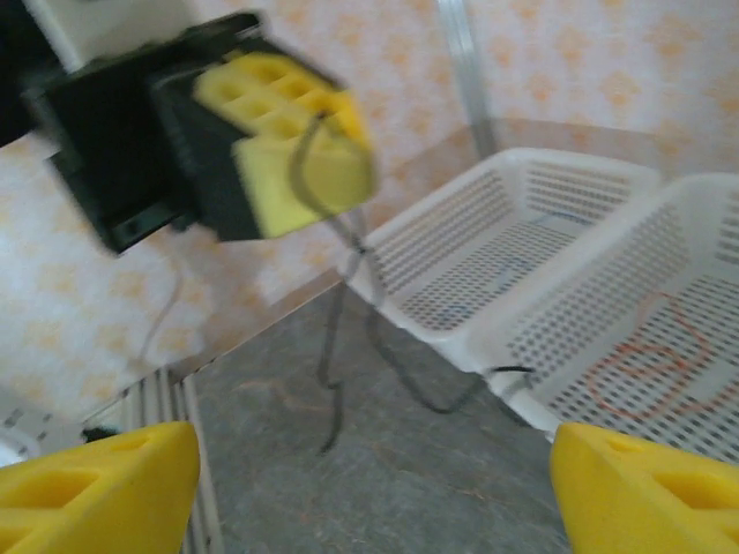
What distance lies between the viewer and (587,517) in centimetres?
7.9

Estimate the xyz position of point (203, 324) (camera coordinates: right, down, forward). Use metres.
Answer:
(-0.298, 0.090, 0.788)

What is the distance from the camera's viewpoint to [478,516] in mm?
394

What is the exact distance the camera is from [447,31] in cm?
77.7

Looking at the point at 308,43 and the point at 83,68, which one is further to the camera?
the point at 308,43

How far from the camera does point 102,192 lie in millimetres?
151

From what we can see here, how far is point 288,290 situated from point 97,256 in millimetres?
309

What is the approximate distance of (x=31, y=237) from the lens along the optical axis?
2.050 feet

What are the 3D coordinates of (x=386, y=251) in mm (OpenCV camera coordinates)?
(17, -32, 654)

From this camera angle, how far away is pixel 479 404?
48.4 cm

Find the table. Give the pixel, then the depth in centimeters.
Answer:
[343,346], 64.4 centimeters

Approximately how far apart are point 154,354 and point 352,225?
41.3 cm

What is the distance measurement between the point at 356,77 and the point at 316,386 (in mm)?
499

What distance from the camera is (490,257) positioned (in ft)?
2.194

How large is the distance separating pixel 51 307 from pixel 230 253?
0.890ft

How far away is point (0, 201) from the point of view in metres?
0.595

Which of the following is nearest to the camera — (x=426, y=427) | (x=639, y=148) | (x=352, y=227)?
(x=426, y=427)

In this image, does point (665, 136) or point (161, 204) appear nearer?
point (161, 204)

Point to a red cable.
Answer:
[641,369]
